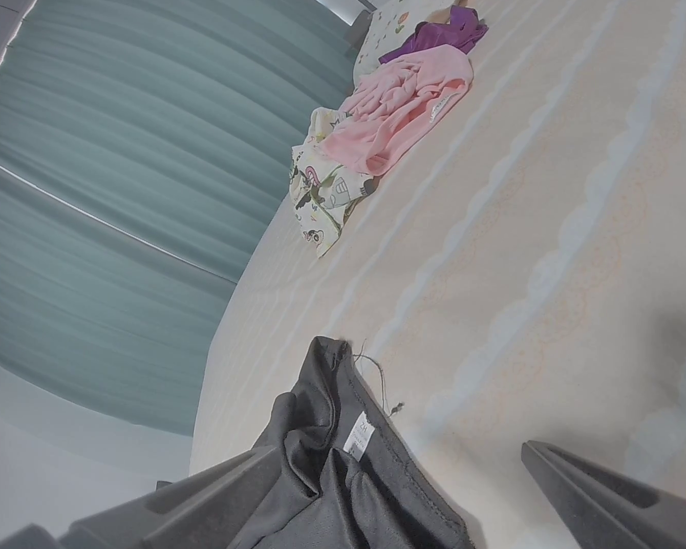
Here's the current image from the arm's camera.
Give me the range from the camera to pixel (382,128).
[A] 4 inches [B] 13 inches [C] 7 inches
B
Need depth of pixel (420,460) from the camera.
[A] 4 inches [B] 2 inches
A
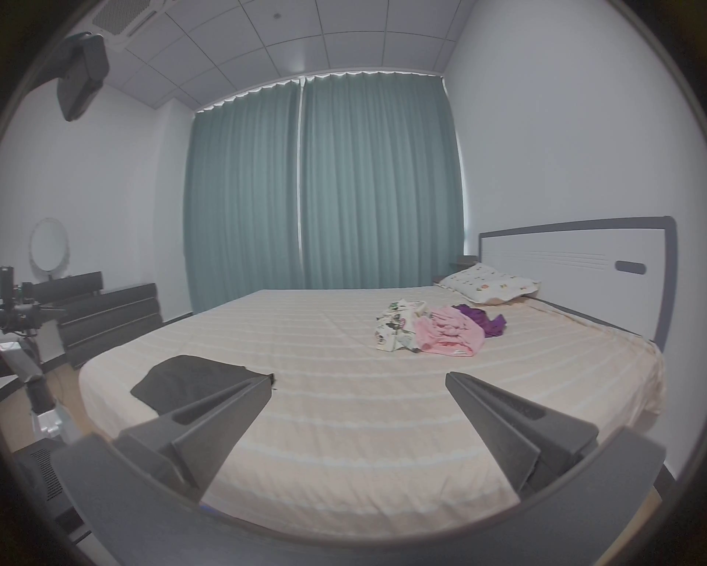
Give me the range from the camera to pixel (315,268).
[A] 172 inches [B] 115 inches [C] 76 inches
C
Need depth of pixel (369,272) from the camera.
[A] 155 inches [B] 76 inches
B
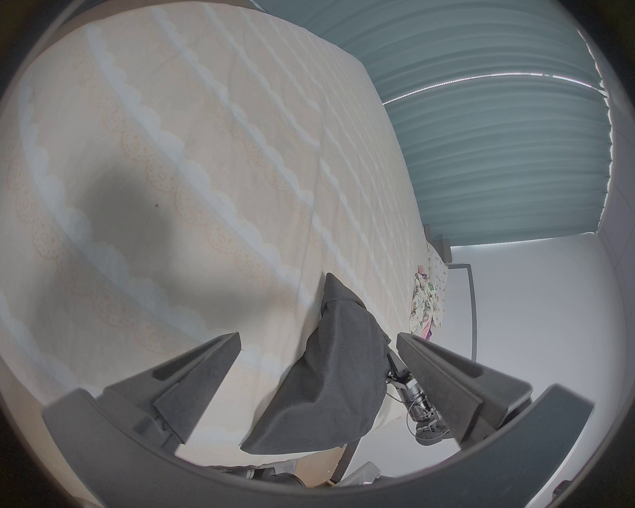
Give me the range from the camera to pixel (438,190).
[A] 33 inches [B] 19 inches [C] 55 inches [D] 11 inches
C
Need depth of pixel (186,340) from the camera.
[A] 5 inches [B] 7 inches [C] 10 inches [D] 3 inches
D
